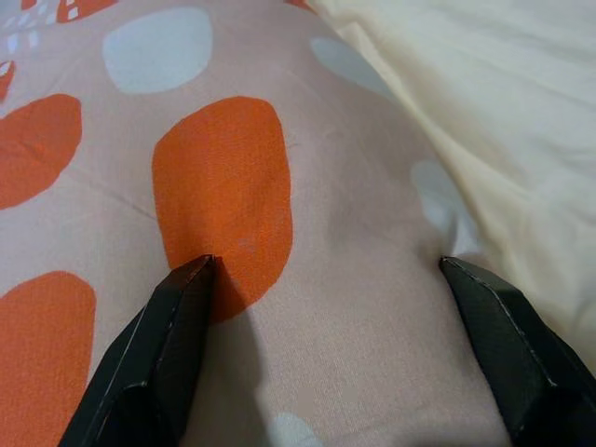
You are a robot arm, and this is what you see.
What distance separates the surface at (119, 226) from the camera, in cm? About 11.0 centimeters.
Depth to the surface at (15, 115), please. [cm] About 13.3 centimeters.
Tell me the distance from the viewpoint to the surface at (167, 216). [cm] About 11.4 centimeters.
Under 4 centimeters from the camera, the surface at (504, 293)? No.
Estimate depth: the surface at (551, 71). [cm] About 16.0 centimeters.
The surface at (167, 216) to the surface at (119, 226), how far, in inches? About 0.5 inches.
